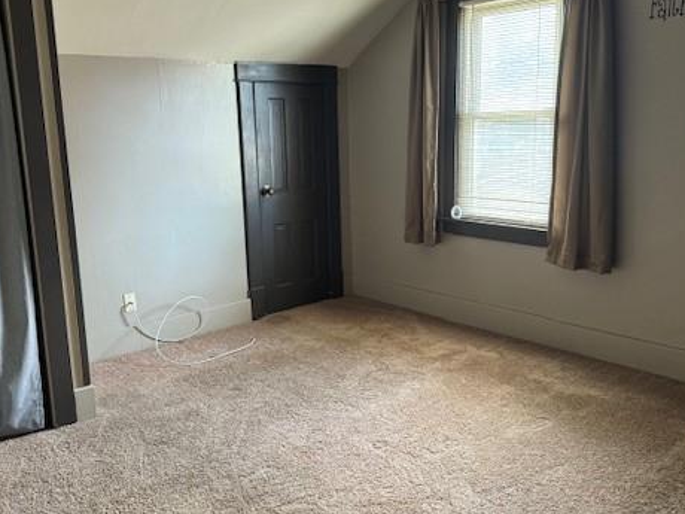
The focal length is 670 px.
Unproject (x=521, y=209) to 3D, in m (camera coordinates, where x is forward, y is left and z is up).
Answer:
(3.84, -1.04, 0.28)

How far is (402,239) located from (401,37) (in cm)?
132

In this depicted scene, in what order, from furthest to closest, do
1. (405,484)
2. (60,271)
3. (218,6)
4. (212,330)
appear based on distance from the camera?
(212,330), (218,6), (60,271), (405,484)

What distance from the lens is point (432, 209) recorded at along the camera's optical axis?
4188mm

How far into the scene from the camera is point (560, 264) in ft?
11.6

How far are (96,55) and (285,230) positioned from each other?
1.64 meters

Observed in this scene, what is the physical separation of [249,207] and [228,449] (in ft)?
6.35

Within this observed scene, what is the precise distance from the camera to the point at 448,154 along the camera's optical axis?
13.5ft

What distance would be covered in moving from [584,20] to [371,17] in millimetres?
1406

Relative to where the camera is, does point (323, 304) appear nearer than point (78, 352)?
No

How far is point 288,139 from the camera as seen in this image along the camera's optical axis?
4.44 metres

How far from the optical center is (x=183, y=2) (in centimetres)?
341

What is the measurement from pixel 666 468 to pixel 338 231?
286 centimetres

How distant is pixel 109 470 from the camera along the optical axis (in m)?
2.59

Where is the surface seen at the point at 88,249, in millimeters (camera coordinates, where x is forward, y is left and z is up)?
(3629, 1379, 40)

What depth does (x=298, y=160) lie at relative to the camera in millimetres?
4523

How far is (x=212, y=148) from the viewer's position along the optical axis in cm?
408

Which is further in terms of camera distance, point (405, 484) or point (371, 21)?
point (371, 21)

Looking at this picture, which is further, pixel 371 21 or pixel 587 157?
pixel 371 21

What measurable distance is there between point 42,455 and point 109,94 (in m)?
1.89

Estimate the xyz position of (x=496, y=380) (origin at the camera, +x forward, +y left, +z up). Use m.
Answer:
(3.34, -0.77, -0.62)

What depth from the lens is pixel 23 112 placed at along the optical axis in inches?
106

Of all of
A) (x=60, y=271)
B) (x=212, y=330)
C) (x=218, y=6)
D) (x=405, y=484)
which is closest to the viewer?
(x=405, y=484)
